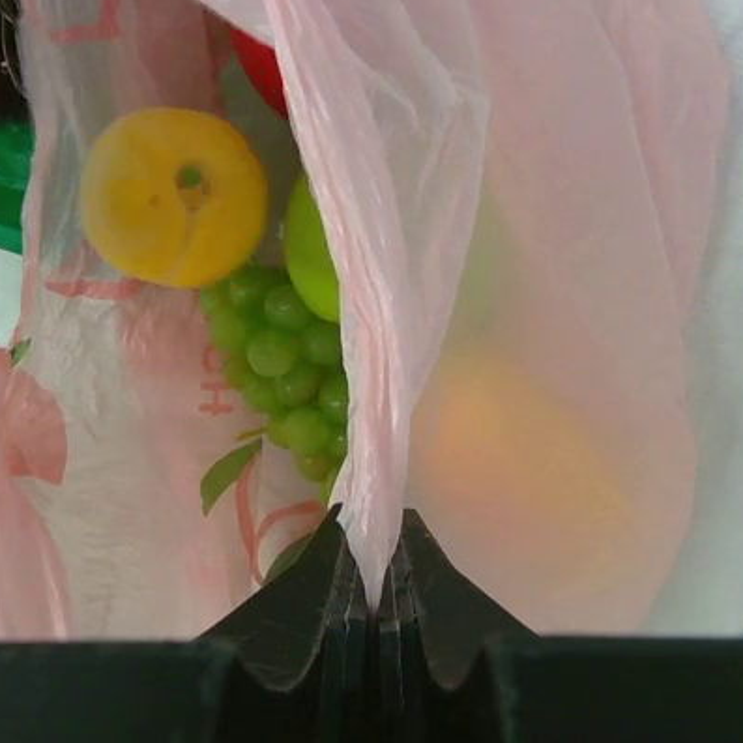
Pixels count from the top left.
> Compared with the spot now at the image centre, does the red apple slip out of the picture later or earlier when the camera turns right?
earlier
> Would you need to subtract from the red apple's x-coordinate to reach the centre's x?
no
